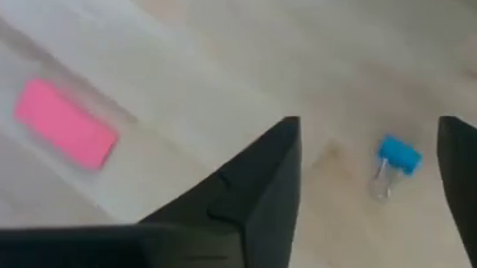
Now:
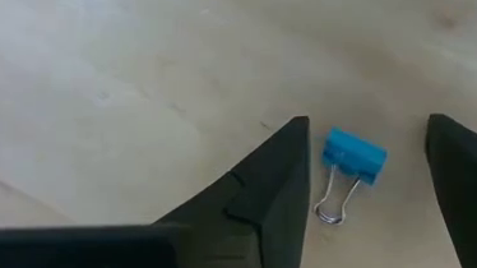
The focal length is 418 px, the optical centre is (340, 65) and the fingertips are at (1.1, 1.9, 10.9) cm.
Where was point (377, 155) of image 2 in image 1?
[415, 156]
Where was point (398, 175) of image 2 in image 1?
[427, 173]
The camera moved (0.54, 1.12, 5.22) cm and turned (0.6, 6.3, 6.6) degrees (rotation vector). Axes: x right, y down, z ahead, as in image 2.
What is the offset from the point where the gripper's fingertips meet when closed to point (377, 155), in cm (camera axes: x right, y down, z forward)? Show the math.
In image 1: (415, 156)
Lens distortion: small
Corrected for the turn = (415, 156) rotated by (-0.6, -6.3, -6.6) degrees = (379, 153)
Disparity in x = 379 − 377 = 2 px, too small to triangulate
Estimated depth ≈ 9.8 cm
Right of the camera = (x − centre x) × depth / focal length = (377 − 340) × 9.8 / 418 = 0.9 cm
Down from the camera = (y − centre y) × depth / focal length = (155 − 65) × 9.8 / 418 = 2.1 cm
Offset = (right, down, depth) − fingertips = (0.9, 2.1, 9.8) − (1.1, 1.9, 10.9) = (-0.2, 0.2, -1.1) cm
Between the fingers? yes
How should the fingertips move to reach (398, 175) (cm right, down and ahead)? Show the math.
In image 1: (427, 173)
Lens distortion: small
Corrected for the turn = (427, 173) rotated by (-0.6, -6.3, -6.6) degrees = (392, 168)
Disparity in y = 168 − 175 = -7 px, too small to triangulate
Estimated depth ≈ 10.2 cm
Right of the camera = (x − centre x) × depth / focal length = (398 − 340) × 10.2 / 418 = 1.4 cm
Down from the camera = (y − centre y) × depth / focal length = (175 − 65) × 10.2 / 418 = 2.7 cm
Offset = (right, down, depth) − fingertips = (1.4, 2.7, 10.2) − (1.1, 1.9, 10.9) = (0.3, 0.8, -0.7) cm
Between the fingers? yes
